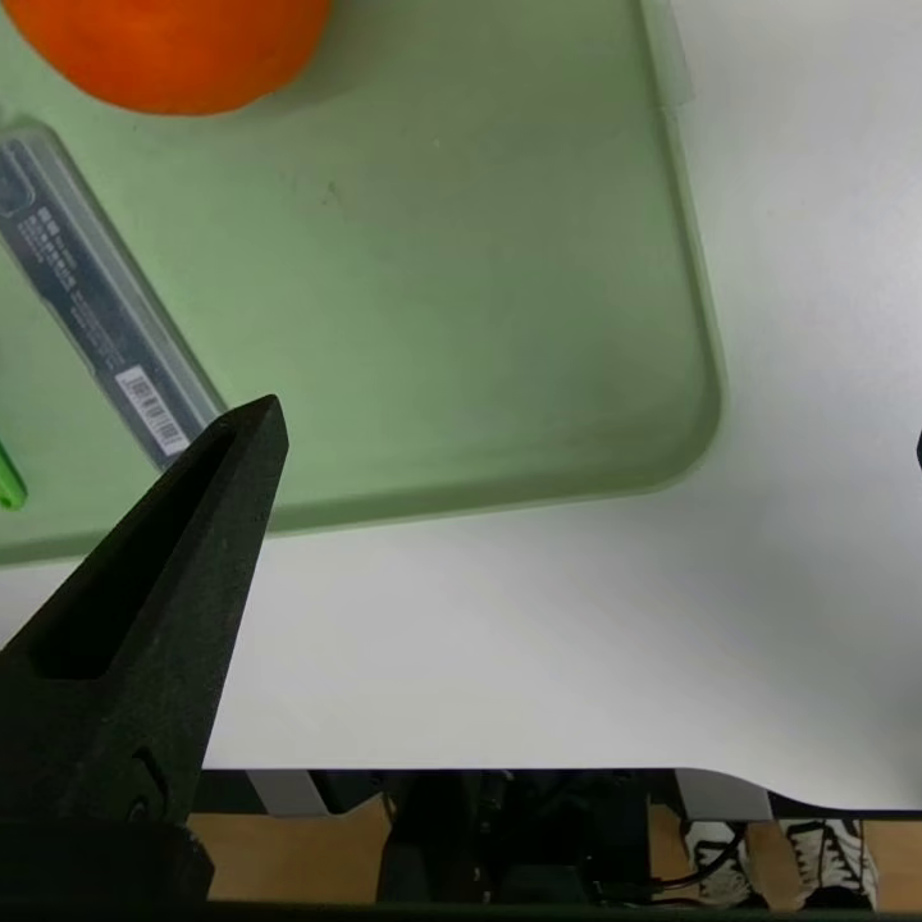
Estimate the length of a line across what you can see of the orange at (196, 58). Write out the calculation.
Actual size ~ 6.1 cm
Opposite edges: (42, 58), (310, 58)
Size in the image = 310 - 42 = 268 px
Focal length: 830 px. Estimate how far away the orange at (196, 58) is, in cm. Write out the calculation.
Depth = focal length * actual size / size in the image = 830 * 6.1 / 268 = 18.9 cm
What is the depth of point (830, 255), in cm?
23.4
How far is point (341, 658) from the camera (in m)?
0.367
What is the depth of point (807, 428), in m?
0.260
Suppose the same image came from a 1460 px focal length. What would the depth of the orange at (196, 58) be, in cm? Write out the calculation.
Depth = focal length * actual size / size in the image = 1460 * 6.1 / 268 = 33.2 cm
